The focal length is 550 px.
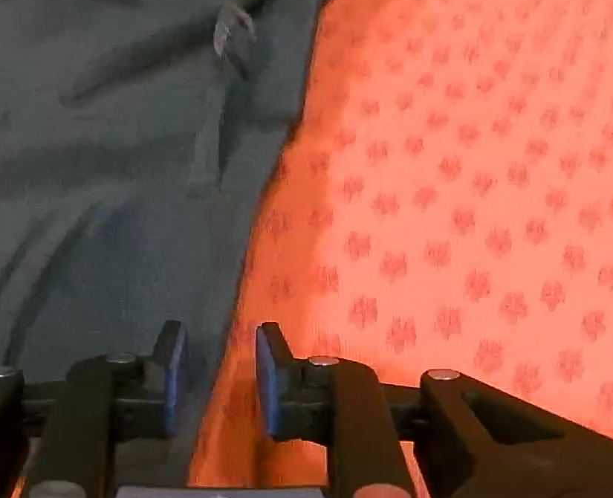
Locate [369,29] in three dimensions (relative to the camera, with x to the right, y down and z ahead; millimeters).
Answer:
(39, -125, 301)

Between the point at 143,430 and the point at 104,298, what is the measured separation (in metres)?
0.122

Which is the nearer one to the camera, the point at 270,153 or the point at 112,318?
the point at 112,318

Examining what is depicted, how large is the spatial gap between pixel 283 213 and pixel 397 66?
110 mm

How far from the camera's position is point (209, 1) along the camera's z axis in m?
0.289

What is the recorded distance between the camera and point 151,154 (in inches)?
9.56

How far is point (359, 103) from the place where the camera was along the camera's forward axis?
0.268m

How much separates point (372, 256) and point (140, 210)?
0.325 ft

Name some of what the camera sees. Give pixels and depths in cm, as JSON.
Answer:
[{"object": "grey garment", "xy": [58, 120], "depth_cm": 25.4}]

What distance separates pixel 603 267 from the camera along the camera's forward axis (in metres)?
0.207

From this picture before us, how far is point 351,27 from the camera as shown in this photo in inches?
11.92

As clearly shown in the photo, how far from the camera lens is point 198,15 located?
28.2 centimetres

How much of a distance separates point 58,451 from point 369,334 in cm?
15.0

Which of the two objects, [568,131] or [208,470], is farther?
[568,131]

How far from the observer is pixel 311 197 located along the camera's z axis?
0.240 metres

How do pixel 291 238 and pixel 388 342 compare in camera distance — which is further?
pixel 291 238

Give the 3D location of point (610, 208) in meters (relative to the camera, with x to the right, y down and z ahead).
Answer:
(0.137, -0.015, 0.221)

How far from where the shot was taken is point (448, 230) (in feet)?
0.736
